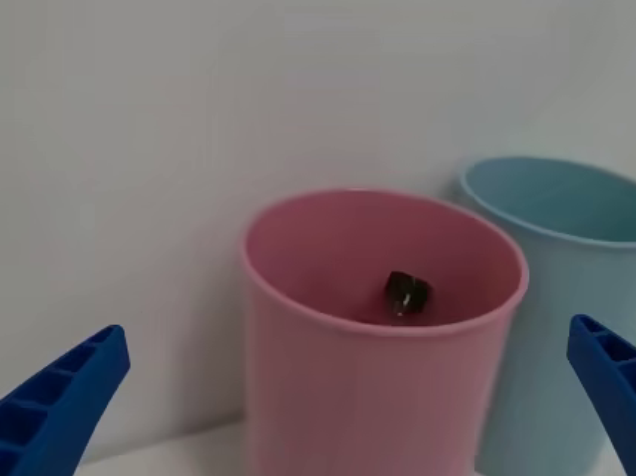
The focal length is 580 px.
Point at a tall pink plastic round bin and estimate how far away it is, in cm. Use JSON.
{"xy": [383, 408], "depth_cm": 28.4}
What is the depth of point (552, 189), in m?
0.51
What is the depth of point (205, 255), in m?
0.42
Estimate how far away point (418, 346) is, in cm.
26.6
